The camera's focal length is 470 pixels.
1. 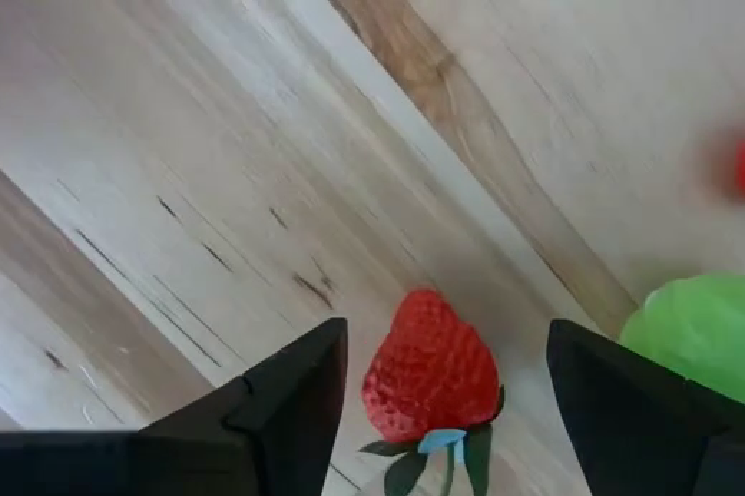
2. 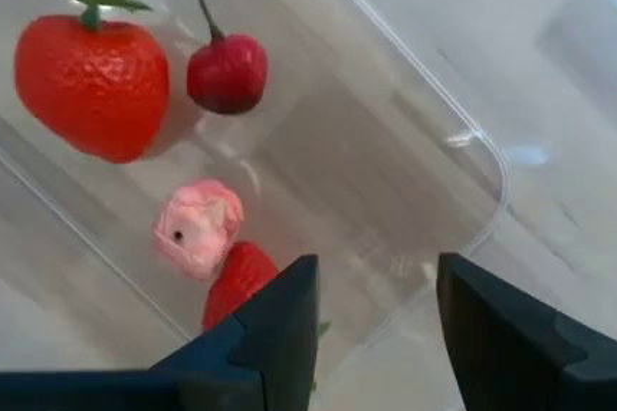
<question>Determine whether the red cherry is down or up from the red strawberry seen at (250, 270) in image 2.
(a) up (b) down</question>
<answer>a</answer>
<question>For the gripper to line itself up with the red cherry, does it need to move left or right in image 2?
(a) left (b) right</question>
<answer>a</answer>
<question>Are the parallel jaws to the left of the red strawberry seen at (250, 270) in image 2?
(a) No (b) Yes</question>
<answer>a</answer>
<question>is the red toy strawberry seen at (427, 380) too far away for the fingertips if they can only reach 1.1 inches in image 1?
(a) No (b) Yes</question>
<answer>a</answer>
